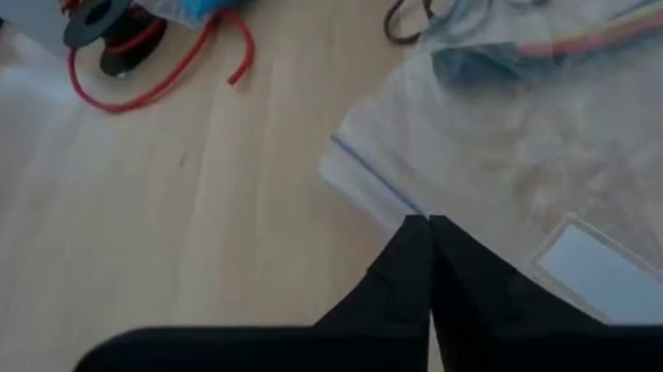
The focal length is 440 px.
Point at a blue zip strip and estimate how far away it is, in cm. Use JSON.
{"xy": [345, 147], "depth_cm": 22.4}
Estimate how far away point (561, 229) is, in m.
0.17
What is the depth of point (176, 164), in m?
0.27
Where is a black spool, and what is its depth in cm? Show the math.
Pixel: (104, 19)
Endpoints: (78, 7), (146, 55)
Apparent size = √((146 − 78)² + (55 − 7)²) = 83 px
Physical size ≈ 6.7 cm
Depth = focal length × physical size / apparent size = 440 × 6.7 / 83 = 35.5 cm
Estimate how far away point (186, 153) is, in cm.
27.0
